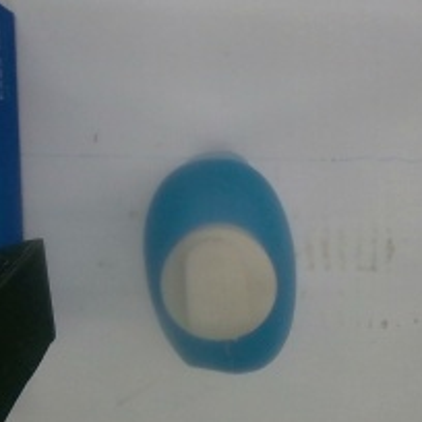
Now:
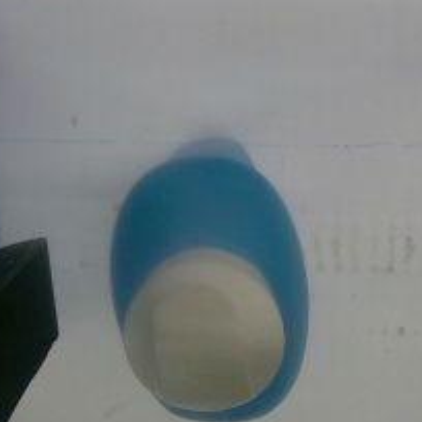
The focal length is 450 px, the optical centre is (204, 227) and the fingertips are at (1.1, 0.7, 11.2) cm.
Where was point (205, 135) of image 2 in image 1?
[210, 149]
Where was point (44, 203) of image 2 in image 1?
[68, 211]
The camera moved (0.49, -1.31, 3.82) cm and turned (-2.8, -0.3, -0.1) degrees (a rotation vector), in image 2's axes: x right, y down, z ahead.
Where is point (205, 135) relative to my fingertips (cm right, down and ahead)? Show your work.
In image 1: (210, 149)
Lens distortion: small
Without the rotation = (210, 149) rotated by (2.8, 0.3, 0.1) degrees = (213, 126)
Disparity in y = 126 - 135 = -9 px, too small to triangulate
Depth by eye: about 27.7 cm
Right of the camera = (x - centre x) * depth / focal length = (205 - 204) * 27.7 / 450 = 0.1 cm
Down from the camera = (y - centre y) * depth / focal length = (135 - 227) * 27.7 / 450 = -5.7 cm
From the fingertips = (right, down, depth) - fingertips = (0.1, -5.7, 27.7) - (1.1, 0.7, 11.2) = (-1.0, -6.4, 16.5) cm
Would closing now pinch that exact spot? no
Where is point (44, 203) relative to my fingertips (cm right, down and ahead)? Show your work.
In image 1: (68, 211)
Lens distortion: small
Without the rotation = (68, 211) rotated by (2.8, 0.3, 0.1) degrees = (70, 189)
Disparity in x = 70 - 44 = 26 px
Pixels from centre = 70 - 204 = -134 px
Depth = (focal length * move right - pixels from centre * move ahead) / disparity = (450 * 0.49 - (-134) * 3.82) / 26 = (220.5 - (-511.88)) / 26 = 732.38 / 26 = 28.2 cm
Right of the camera = (x - centre x) * depth / focal length = (44 - 204) * 28.2 / 450 = -10.0 cm
Down from the camera = (y - centre y) * depth / focal length = (203 - 227) * 28.2 / 450 = -1.5 cm
From the fingertips = (right, down, depth) - fingertips = (-10.0, -1.5, 28.2) - (1.1, 0.7, 11.2) = (-11.1, -2.2, 17.0) cm
Would closing now pinch that exact spot? no
